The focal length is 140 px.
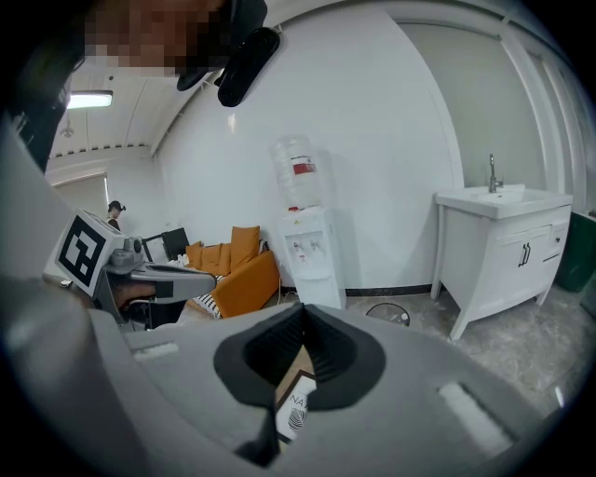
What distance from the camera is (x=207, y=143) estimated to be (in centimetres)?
127.8

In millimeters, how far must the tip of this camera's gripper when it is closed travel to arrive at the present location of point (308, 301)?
972

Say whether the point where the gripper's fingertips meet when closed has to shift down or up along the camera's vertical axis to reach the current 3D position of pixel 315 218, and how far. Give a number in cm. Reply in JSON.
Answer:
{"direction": "up", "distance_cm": 14.0}

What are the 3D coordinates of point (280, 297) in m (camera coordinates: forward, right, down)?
(1.402, -0.224, 0.671)

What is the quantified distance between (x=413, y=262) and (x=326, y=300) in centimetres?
72.4

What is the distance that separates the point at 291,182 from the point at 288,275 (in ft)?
3.070

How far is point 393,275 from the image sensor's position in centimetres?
99.4

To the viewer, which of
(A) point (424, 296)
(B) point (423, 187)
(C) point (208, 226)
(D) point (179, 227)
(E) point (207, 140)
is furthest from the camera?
(D) point (179, 227)

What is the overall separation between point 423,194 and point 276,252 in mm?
1298

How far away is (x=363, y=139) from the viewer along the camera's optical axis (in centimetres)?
79.2

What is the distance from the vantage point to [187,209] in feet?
5.841

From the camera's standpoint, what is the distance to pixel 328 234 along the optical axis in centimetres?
79.1

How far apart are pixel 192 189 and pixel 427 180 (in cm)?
252.2

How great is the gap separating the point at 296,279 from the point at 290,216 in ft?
1.415

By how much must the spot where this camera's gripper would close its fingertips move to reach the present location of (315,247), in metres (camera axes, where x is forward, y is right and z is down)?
(0.728, 0.086, 0.026)

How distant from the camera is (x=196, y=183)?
153.2 centimetres

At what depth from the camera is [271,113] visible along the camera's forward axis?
3.095 ft

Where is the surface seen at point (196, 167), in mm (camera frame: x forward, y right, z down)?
(1458, -1362, -862)

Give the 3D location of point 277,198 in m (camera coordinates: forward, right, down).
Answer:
(1.164, -0.204, -0.300)

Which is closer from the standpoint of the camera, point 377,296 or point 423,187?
point 423,187

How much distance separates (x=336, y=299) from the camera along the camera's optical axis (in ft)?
2.906

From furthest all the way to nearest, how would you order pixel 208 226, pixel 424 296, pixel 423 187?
pixel 208 226 > pixel 424 296 > pixel 423 187

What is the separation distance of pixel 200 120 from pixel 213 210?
3.816 feet

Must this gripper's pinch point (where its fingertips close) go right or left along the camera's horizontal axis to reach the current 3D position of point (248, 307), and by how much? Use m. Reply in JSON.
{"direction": "left", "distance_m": 0.428}

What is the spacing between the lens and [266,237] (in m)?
1.333

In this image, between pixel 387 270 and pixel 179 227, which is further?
pixel 179 227
